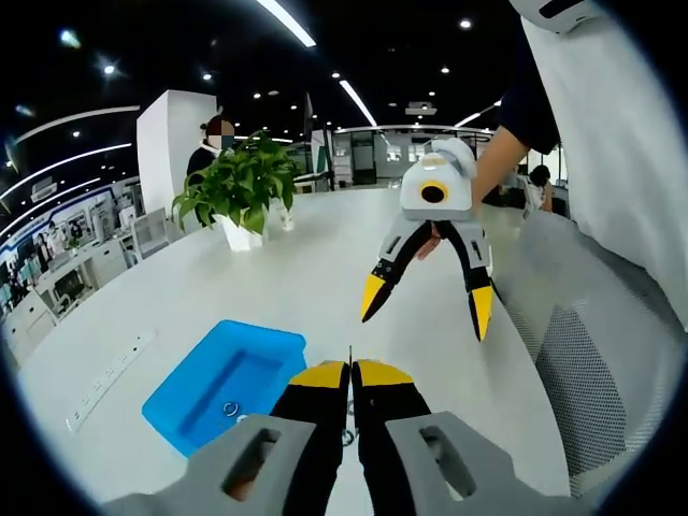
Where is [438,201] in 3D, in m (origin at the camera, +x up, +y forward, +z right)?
(0.056, 0.206, 0.088)

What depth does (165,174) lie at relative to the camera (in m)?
2.113

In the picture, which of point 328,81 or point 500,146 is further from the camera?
point 328,81

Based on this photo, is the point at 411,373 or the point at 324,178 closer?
the point at 411,373

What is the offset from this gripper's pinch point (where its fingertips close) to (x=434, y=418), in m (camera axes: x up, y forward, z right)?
(0.010, -0.063, 0.023)

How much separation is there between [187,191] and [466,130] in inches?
254.92

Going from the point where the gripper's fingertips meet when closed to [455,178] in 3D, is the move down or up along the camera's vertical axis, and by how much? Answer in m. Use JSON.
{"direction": "up", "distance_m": 0.134}

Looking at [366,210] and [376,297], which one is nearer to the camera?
[376,297]

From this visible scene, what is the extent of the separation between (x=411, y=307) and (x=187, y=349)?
348mm

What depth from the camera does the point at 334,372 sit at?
0.096 meters

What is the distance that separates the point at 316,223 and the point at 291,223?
0.331 feet

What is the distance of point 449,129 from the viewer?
15.979 ft

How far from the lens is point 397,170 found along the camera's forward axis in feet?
17.468

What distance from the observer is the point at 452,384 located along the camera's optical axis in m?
0.194

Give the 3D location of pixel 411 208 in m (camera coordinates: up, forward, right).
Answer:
(0.054, 0.230, 0.066)

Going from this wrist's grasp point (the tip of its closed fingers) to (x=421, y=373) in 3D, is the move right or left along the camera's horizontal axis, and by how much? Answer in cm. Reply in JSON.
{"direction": "right", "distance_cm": 7.6}

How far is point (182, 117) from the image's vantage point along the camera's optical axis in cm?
202.8

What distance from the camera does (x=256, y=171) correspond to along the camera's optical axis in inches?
19.80

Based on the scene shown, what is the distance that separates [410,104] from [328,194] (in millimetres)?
4647

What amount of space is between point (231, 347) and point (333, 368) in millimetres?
212

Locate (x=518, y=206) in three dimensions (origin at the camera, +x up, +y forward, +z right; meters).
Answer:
(1.212, 4.125, 3.982)

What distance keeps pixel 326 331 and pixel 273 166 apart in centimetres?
47.5

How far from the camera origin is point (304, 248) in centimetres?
60.0

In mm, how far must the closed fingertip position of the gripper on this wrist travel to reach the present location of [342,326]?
193

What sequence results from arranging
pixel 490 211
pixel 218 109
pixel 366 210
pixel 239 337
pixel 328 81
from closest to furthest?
pixel 239 337 → pixel 366 210 → pixel 218 109 → pixel 328 81 → pixel 490 211

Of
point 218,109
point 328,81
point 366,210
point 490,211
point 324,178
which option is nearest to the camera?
point 366,210

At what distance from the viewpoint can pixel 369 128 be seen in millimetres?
5082
